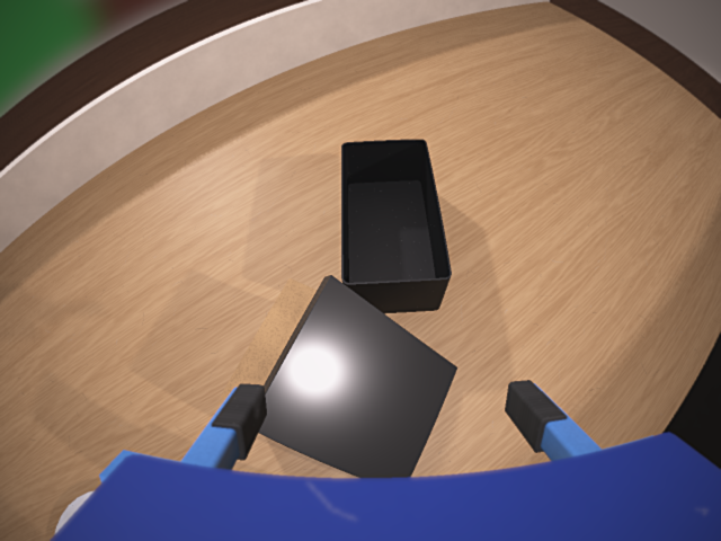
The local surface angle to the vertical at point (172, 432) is 90°.
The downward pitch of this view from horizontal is 62°.
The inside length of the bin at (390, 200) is 16.7 cm.
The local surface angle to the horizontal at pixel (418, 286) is 89°.
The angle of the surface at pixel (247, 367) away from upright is 90°.
